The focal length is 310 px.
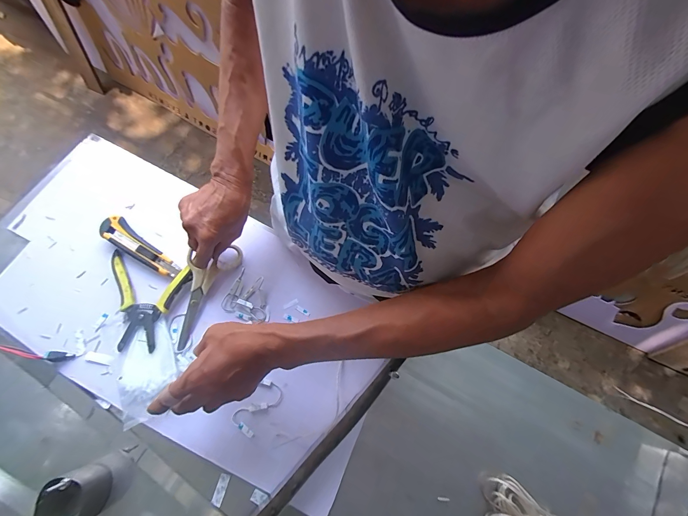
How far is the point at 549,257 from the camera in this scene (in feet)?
0.71

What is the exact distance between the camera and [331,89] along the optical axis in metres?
0.22

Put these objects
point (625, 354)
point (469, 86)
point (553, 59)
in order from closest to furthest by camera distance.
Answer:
point (553, 59) < point (469, 86) < point (625, 354)

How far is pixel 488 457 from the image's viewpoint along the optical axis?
0.45 m

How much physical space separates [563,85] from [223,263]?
471 millimetres

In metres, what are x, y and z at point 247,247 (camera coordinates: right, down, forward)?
(-0.159, -0.017, 0.513)

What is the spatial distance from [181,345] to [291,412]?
19.5 cm

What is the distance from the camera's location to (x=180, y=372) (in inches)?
18.00

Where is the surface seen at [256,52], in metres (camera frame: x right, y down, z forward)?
(-0.106, -0.250, 0.379)

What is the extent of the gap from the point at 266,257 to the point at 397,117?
1.152 ft

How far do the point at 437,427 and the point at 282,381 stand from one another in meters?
0.24

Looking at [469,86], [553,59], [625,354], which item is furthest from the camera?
[625,354]

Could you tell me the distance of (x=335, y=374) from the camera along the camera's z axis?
46.1 cm

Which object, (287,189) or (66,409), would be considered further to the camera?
(66,409)

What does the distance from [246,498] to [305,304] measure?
0.27 m

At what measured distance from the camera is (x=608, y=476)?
45.3 centimetres

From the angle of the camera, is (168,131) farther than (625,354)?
Yes

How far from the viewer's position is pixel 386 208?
0.25 metres

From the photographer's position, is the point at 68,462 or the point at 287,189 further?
the point at 68,462

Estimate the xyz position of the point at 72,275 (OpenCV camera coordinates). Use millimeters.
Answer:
(-440, 29, 505)

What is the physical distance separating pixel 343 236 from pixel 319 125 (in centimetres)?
11.3

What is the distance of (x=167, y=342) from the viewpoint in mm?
469

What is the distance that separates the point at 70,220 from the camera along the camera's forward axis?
0.54 meters
